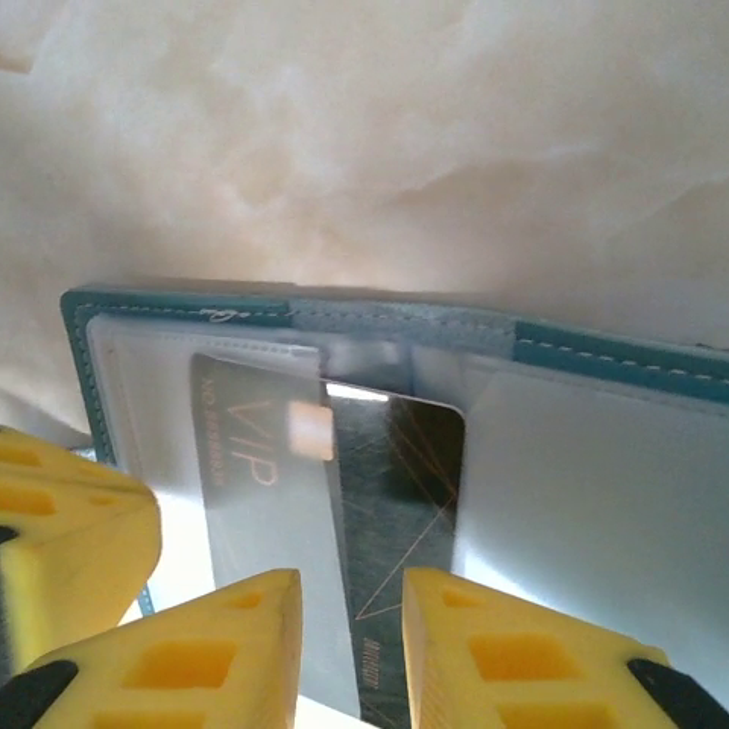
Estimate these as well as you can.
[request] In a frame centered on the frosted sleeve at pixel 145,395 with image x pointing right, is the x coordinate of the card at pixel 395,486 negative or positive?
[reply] positive
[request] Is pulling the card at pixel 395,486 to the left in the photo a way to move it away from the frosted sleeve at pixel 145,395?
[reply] no
